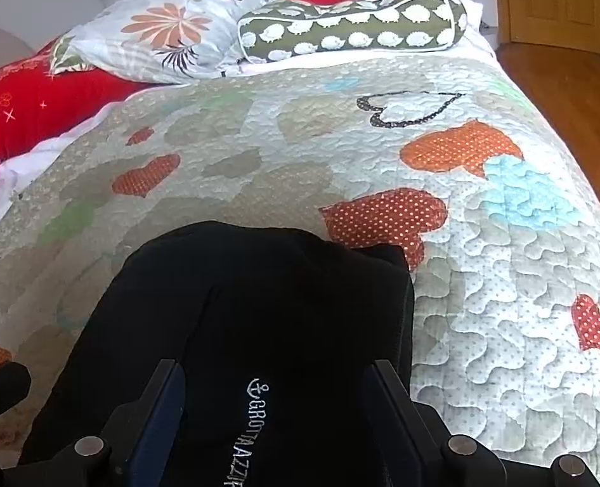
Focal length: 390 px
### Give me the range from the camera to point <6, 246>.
41.7cm or so.

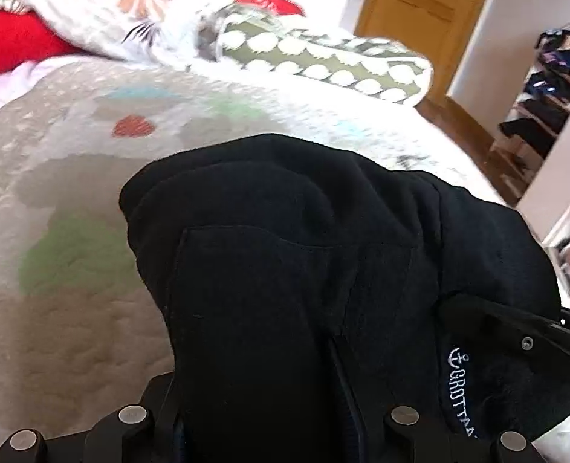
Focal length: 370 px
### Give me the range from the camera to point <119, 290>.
22.6cm or so.

